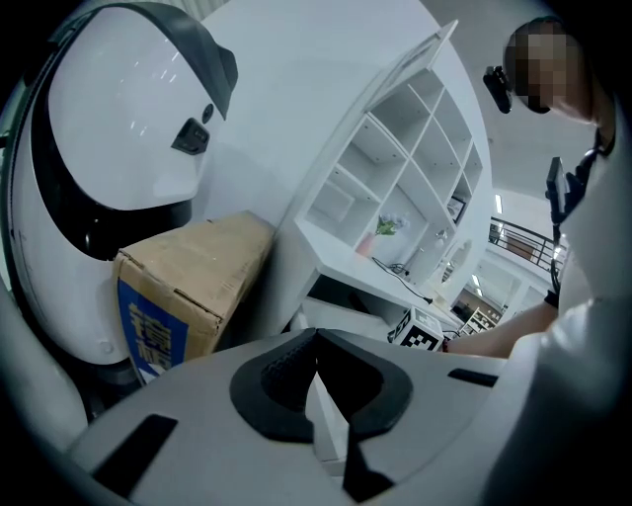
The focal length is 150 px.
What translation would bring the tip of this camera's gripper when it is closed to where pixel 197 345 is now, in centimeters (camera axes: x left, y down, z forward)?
(14.8, 5.5, 2.3)

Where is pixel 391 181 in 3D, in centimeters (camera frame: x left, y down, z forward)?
(-33.2, -31.9, 57.2)

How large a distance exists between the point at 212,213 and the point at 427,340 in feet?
2.939

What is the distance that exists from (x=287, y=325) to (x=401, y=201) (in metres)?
0.995

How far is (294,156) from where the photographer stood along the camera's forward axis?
63.8cm

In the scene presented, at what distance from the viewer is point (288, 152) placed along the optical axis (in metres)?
0.624

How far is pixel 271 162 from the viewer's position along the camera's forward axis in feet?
2.050

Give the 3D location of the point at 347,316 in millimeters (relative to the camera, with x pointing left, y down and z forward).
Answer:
(-89, 176, 398)

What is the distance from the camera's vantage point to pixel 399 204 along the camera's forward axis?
88.0cm

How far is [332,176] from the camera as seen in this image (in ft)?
2.020

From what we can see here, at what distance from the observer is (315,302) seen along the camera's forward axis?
1.147 ft

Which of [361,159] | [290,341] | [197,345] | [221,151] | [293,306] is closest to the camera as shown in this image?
[290,341]

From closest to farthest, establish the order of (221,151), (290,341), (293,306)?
(290,341) → (293,306) → (221,151)

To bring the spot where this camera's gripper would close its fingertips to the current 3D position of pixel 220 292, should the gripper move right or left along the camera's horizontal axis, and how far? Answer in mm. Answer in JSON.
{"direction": "left", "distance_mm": 121}

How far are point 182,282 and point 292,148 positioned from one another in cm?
72.7

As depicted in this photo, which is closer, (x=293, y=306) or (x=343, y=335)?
(x=343, y=335)

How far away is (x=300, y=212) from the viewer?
0.529 meters

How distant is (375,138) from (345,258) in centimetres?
56.3

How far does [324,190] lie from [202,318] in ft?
2.432

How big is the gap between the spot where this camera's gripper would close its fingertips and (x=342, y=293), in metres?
0.558

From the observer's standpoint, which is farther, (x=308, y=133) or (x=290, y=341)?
(x=308, y=133)

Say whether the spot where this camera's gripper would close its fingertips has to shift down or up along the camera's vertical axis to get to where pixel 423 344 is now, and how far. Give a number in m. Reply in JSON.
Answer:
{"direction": "down", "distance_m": 0.094}

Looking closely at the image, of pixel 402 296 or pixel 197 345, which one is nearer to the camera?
pixel 197 345

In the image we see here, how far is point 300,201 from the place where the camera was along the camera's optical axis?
0.559 m

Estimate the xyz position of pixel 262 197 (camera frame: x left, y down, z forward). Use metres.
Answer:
(0.259, -0.279, 0.678)

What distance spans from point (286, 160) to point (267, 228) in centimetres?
36.3

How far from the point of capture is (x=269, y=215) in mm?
720
